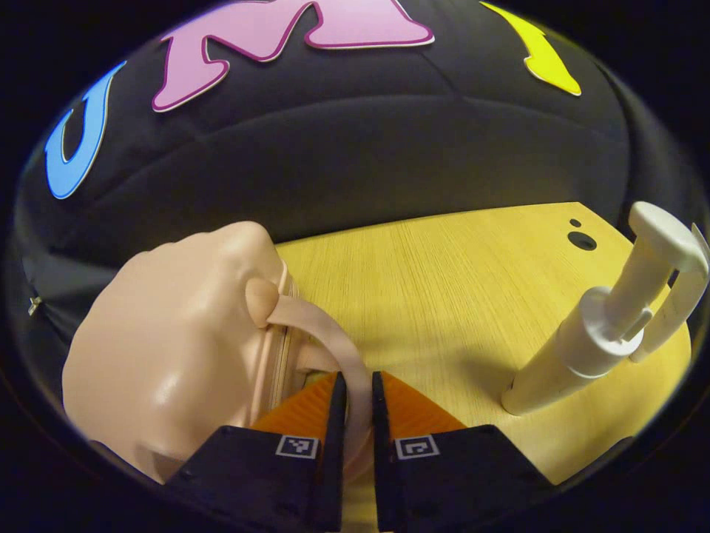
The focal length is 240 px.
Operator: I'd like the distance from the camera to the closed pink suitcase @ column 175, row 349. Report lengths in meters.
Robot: 0.095 m
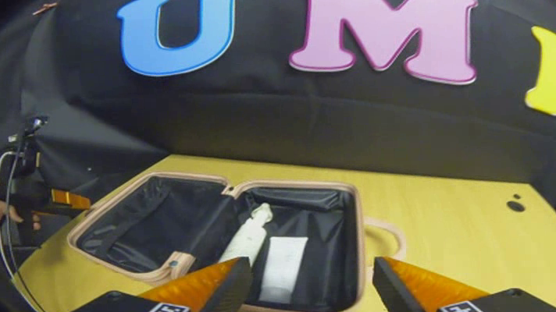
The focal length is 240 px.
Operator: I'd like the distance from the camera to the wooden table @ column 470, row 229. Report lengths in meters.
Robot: 0.329 m
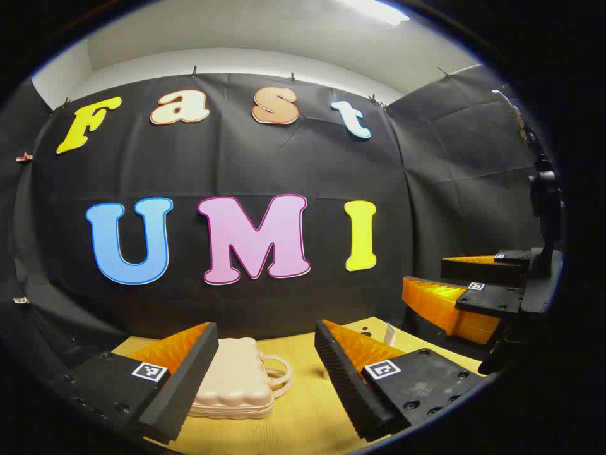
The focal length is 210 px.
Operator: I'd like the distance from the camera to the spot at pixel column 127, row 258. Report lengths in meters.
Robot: 0.471 m
